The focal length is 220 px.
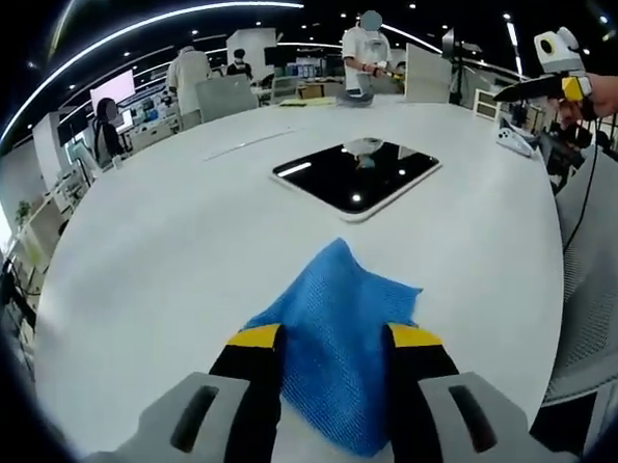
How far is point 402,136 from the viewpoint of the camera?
430 mm

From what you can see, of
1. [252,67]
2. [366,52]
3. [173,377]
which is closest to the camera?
[173,377]

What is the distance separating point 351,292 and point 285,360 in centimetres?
5.8

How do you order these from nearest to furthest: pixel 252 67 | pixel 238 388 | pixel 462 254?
pixel 238 388
pixel 462 254
pixel 252 67

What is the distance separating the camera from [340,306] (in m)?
0.12

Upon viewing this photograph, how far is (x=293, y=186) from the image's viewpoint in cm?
26.5

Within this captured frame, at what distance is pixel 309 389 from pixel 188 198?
29.1cm

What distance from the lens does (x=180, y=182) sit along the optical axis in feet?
1.12

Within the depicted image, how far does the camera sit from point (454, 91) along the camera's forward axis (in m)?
1.38

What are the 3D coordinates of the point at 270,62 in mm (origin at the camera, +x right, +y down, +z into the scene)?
(-769, -3024, 3059)

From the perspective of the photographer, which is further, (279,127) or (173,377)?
(279,127)

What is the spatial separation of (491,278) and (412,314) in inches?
3.42

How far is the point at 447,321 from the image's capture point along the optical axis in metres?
0.12

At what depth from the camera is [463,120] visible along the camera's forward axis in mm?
676

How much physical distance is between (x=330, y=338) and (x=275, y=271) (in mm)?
82

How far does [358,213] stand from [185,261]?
17.9cm

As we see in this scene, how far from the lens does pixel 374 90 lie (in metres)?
1.38

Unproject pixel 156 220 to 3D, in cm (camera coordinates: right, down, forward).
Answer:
(-21.4, -1.5, 25.3)

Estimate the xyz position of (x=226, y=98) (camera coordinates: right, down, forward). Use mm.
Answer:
(-636, -988, 1343)

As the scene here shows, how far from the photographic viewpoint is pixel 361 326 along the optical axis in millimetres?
113

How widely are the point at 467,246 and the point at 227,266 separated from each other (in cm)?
22.2

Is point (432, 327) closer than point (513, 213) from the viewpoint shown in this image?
Yes

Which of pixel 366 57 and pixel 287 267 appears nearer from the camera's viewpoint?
pixel 287 267
